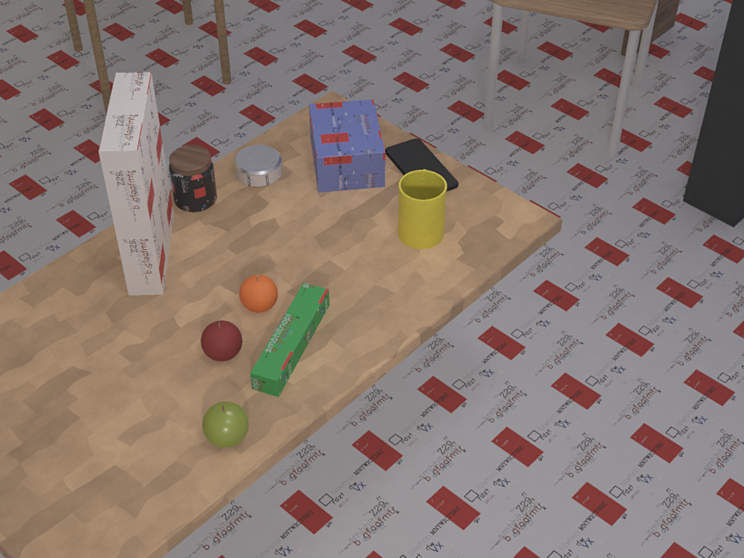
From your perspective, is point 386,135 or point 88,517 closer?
point 88,517

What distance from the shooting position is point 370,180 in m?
2.036

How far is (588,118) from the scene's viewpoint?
3.533 metres

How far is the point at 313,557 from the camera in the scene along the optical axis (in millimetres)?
2438

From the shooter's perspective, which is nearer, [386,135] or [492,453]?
[386,135]

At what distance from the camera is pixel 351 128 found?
6.702 ft

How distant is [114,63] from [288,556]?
194.1 cm

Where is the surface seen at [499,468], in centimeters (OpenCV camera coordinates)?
(28.7, 42.6, 260.2)

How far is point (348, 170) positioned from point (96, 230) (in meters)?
1.357

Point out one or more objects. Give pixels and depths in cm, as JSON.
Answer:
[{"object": "mug", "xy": [421, 214], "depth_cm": 188.3}, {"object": "phone", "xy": [418, 159], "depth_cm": 209.4}]

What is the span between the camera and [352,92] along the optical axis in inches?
142.80

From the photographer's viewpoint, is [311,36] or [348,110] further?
[311,36]

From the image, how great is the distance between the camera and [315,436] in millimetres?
2666

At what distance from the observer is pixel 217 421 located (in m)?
1.604

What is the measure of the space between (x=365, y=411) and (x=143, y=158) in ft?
3.844

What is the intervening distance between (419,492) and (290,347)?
934 mm

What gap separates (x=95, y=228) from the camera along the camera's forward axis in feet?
10.414

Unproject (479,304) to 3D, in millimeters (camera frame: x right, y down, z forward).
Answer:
(277, 66, 2967)
